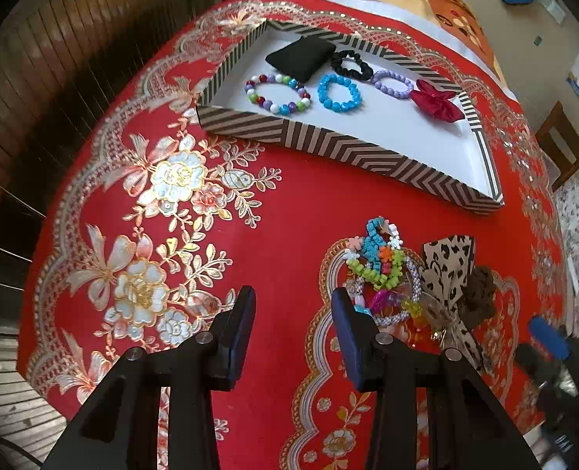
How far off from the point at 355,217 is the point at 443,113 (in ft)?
0.702

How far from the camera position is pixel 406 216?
200 mm

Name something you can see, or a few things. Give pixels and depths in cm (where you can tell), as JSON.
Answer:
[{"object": "black scrunchie", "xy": [352, 63], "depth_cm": 26.9}, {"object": "wood-panelled wall", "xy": [63, 61]}, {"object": "striped tray", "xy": [334, 143], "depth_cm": 18.2}, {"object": "wooden chair", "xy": [563, 147]}, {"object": "blue bracelet", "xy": [340, 94]}, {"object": "leopard bow", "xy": [449, 267], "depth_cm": 15.8}]

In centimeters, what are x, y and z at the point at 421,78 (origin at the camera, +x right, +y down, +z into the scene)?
(20.5, -24.5, 27.2)

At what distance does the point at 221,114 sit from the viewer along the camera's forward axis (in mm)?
175

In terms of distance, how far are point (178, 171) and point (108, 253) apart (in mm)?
94

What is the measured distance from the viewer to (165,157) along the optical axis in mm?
192

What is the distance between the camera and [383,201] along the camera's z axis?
202 millimetres

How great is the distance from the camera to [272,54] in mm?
221

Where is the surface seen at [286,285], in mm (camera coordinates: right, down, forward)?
(-2, 36, 171)

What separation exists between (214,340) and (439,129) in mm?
336

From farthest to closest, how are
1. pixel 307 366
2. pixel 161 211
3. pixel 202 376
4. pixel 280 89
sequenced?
pixel 280 89
pixel 161 211
pixel 307 366
pixel 202 376

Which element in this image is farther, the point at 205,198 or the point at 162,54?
the point at 162,54

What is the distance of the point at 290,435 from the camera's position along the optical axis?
0.437 feet

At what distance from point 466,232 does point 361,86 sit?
21.6 cm

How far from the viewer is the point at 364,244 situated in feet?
0.583

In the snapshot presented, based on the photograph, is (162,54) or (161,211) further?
(162,54)

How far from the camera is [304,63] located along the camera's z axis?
0.728ft
